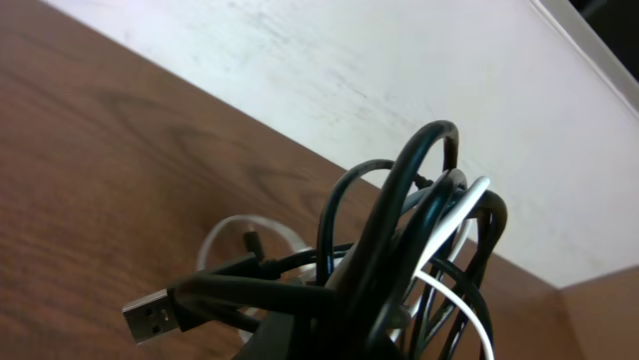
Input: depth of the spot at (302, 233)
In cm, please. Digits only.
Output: 45.8
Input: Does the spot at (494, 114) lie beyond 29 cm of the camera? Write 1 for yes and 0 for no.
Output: 1
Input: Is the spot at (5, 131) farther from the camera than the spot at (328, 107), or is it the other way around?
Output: spot at (328, 107)
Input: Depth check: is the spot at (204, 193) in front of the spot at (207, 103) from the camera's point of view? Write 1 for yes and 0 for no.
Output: 1
